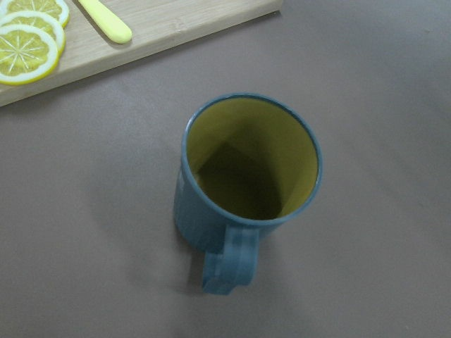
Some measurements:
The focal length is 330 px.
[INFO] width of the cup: 6.4cm
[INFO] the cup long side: 11.7cm
